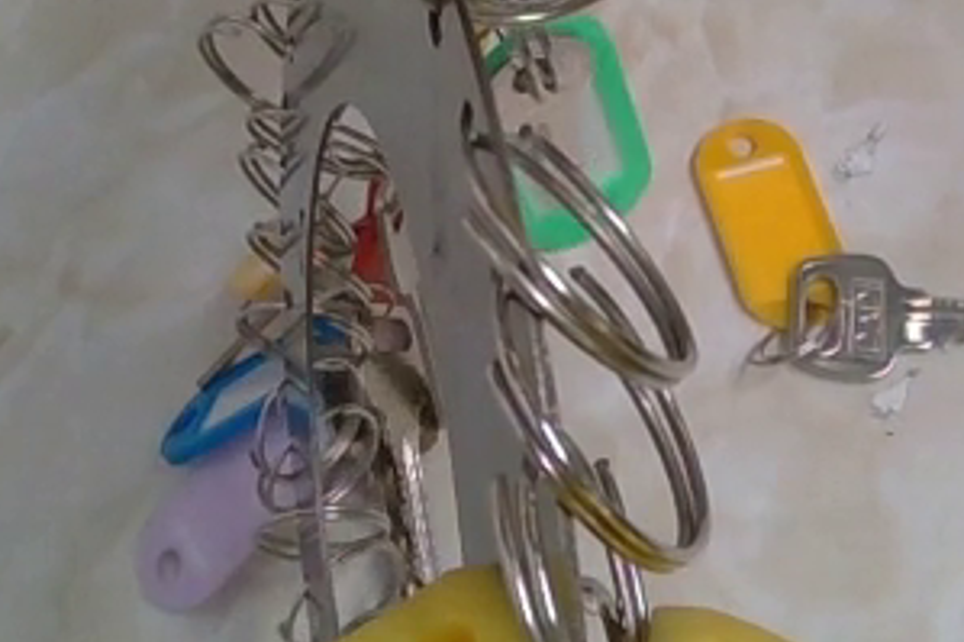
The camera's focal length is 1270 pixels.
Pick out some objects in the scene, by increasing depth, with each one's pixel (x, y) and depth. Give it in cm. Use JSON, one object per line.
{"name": "silver key ring", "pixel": [517, 379], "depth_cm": 9.3}
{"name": "silver key", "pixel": [404, 404], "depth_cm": 23.5}
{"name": "purple key tag", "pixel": [204, 527], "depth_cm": 23.5}
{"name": "yellow key tag", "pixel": [762, 201], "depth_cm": 25.7}
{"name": "yellow key tag", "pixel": [253, 282], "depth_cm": 26.6}
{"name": "green key tag", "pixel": [591, 111], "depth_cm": 27.4}

